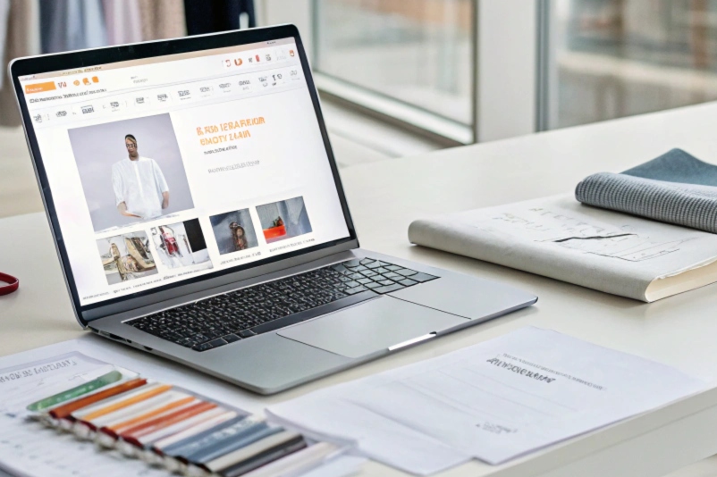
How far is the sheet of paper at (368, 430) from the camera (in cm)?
78.9
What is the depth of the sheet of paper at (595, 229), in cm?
122.4
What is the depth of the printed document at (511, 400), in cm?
85.0
